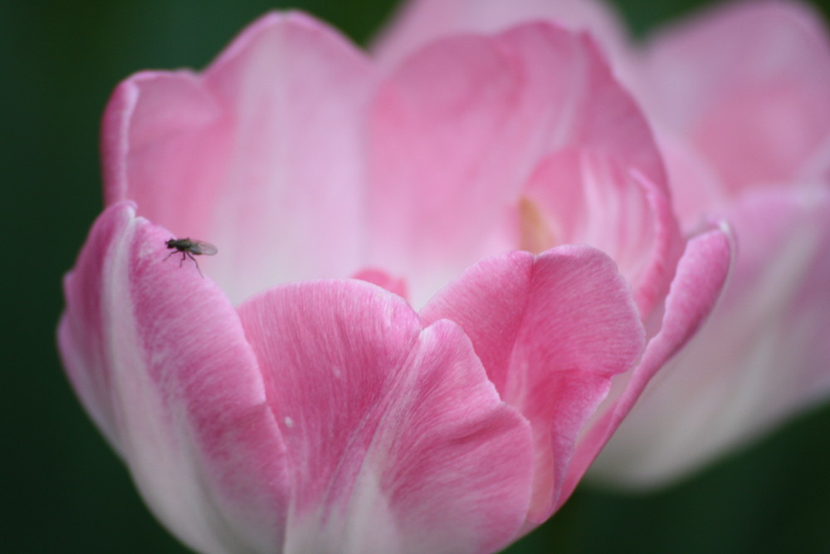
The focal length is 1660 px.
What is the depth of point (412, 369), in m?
0.139
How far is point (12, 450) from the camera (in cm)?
20.8
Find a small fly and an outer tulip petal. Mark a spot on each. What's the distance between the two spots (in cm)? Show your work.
Small fly: pixel (190, 249), depth ~ 14.7 cm
Outer tulip petal: pixel (486, 140), depth ~ 18.1 cm
Difference in the image plane ~ 3.0 cm
Depth difference = 18.1 - 14.7 = 3.4 cm
Distance = sqrt(difference in the image plane**2 + depth difference**2) = sqrt(3.0**2 + 3.4**2) = 4.5 cm
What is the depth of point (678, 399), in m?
0.171
